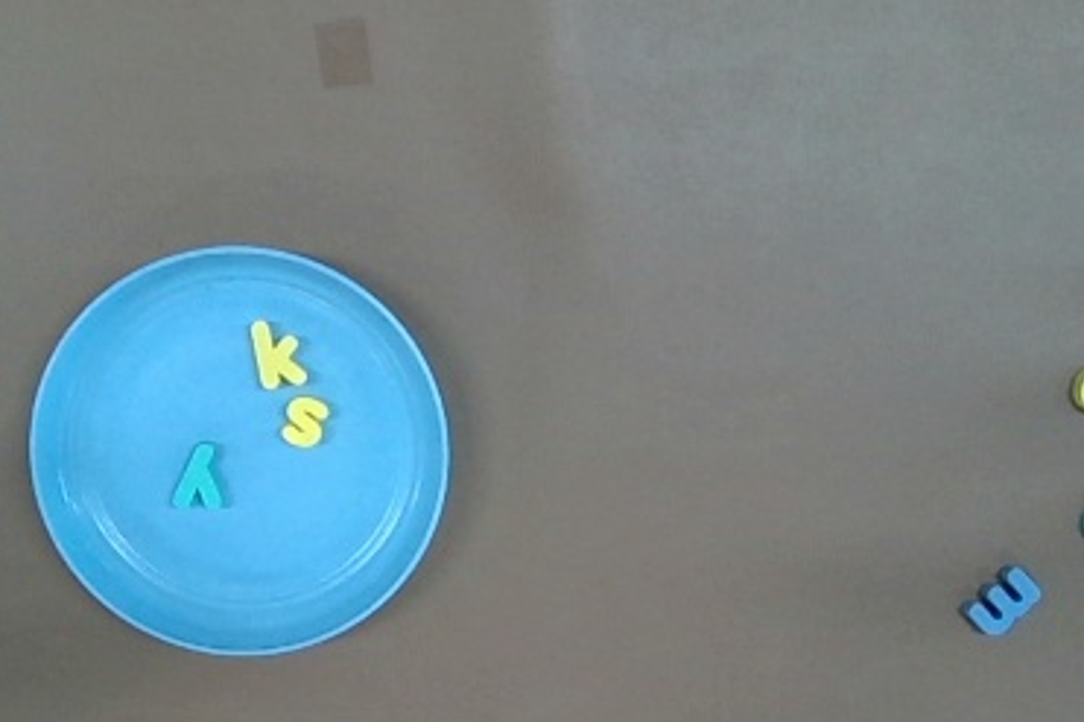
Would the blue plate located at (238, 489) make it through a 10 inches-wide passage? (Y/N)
Y
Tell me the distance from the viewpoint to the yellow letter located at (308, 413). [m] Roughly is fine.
Maybe 0.55 metres.
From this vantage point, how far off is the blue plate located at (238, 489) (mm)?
560 millimetres or so.
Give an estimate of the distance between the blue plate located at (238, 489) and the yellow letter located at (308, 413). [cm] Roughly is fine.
I get 5 centimetres.
